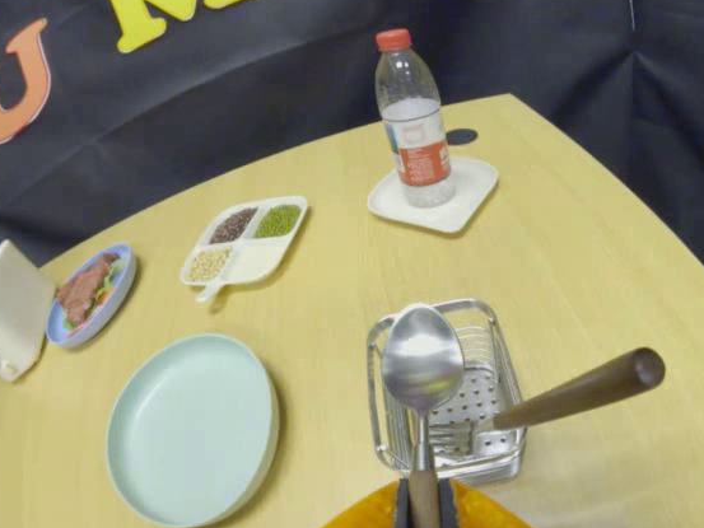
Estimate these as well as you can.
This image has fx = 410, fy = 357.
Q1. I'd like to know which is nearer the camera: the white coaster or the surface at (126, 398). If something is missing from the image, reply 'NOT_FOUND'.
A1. surface at (126, 398)

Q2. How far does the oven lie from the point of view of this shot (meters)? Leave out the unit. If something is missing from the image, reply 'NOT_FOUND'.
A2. NOT_FOUND

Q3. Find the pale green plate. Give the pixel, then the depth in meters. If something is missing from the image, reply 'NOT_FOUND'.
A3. (195, 429), 0.333 m

